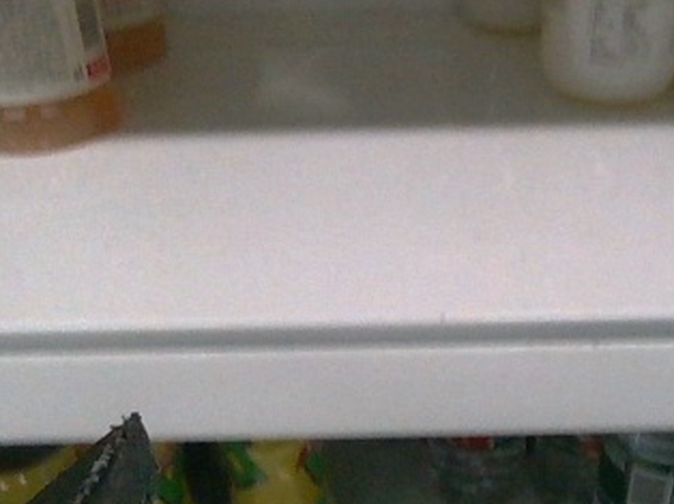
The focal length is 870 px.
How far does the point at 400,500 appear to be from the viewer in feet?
1.906

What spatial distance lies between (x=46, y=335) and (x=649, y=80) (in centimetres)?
27.2

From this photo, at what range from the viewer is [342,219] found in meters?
0.316

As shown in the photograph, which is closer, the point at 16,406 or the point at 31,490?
the point at 16,406

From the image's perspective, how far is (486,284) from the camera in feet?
0.886

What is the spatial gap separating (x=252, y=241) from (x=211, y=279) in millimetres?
27

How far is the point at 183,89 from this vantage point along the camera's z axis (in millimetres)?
443

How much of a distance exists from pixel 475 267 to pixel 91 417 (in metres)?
0.128

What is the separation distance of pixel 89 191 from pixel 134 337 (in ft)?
0.334

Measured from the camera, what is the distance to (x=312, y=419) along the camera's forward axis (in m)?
0.264

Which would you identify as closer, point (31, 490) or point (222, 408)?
point (222, 408)

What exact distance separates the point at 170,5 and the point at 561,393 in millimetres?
399

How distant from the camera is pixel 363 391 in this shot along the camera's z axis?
26.0 centimetres

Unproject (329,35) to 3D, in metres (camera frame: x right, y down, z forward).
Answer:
(-0.004, -0.125, 0.506)

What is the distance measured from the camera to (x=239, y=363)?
26.0 centimetres

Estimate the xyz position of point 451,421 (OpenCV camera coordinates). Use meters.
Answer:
(0.035, 0.052, 0.261)

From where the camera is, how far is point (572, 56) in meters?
0.380

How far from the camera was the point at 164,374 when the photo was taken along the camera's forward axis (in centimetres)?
26.2

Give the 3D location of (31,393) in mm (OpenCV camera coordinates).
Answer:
(-91, 43, 267)

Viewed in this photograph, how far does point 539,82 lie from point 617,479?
221 mm
